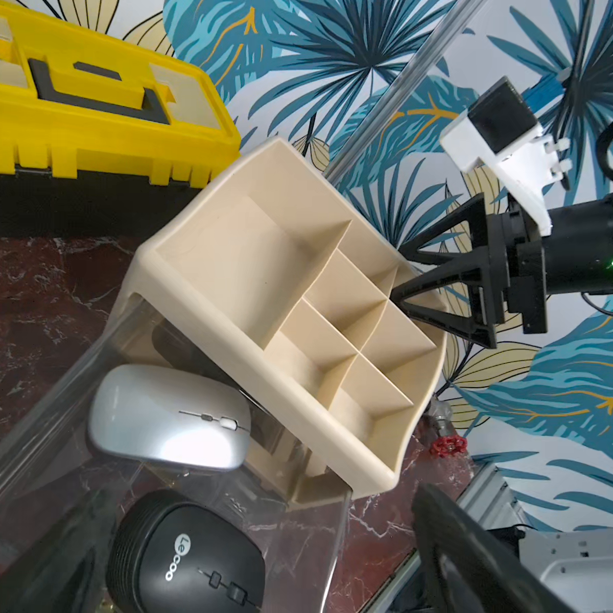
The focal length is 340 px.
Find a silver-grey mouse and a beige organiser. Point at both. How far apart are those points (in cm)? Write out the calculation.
Silver-grey mouse: pixel (163, 414), depth: about 22.1 cm
Beige organiser: pixel (268, 271), depth: about 27.7 cm
Difference across the image: about 11.4 cm
Depth difference = 27.7 - 22.1 = 5.6 cm
Total distance = sqrt(difference across the image^2 + depth difference^2) = sqrt(11.4^2 + 5.6^2) = 12.7 cm
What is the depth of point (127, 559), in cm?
18.0
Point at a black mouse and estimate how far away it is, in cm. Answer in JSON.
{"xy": [187, 565], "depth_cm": 18.7}
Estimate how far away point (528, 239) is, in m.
0.226
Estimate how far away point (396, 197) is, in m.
0.817
